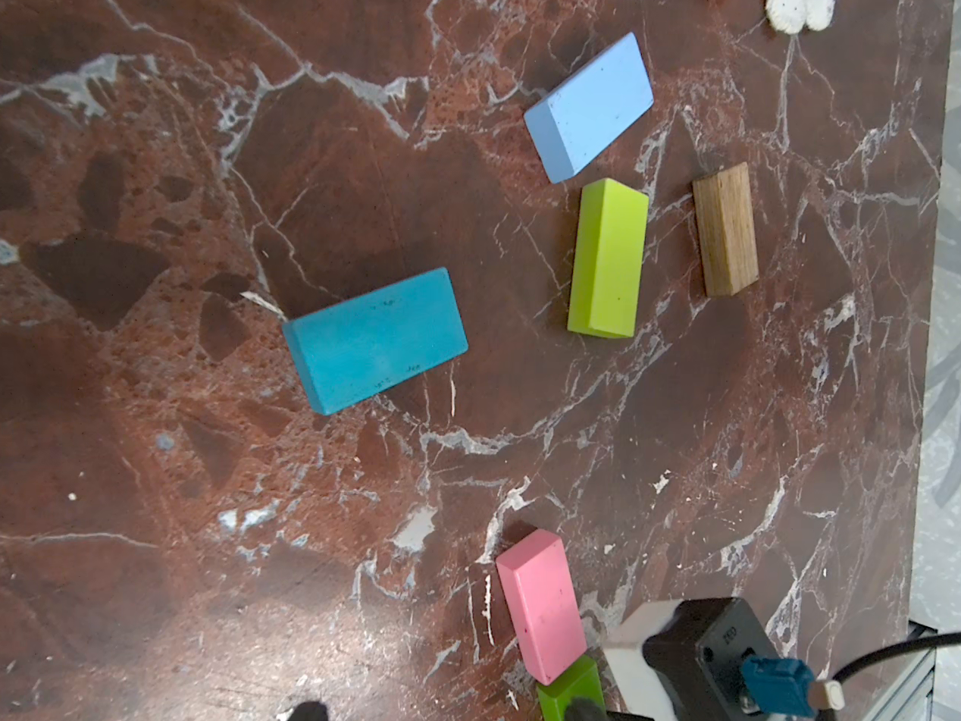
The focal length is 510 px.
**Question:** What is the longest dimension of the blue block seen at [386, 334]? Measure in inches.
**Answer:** 2.4 inches, roughly.

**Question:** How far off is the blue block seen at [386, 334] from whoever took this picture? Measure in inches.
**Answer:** I'd estimate 6.9 inches.

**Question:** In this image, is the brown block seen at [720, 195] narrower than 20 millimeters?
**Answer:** no

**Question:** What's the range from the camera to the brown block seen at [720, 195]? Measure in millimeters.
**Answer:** Around 265 millimeters.

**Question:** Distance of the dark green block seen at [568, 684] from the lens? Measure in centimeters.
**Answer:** Close to 24.2 centimeters.

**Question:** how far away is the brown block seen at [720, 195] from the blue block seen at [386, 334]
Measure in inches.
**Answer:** It's about 8.1 inches.

